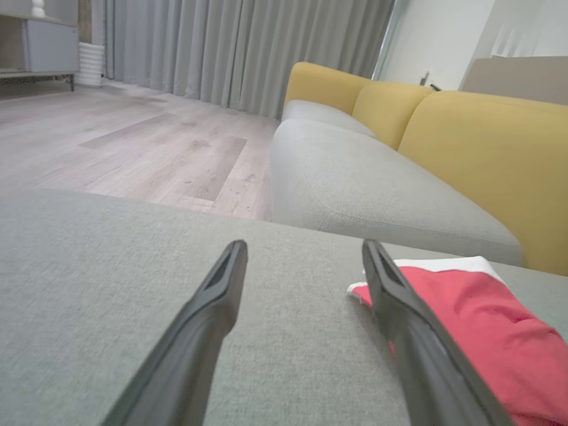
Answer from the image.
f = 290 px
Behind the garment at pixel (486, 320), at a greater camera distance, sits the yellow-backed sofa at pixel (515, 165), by 570 millimeters.
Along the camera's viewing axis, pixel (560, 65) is 1026 millimeters out.
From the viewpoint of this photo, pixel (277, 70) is 3332 millimeters away.
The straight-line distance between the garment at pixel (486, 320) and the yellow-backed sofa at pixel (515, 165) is 793 millimeters.
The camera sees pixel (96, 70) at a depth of 2682 millimeters.
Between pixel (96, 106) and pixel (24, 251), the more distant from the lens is pixel (96, 106).
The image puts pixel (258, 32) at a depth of 3175 millimeters.
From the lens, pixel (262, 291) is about 244 millimeters away.
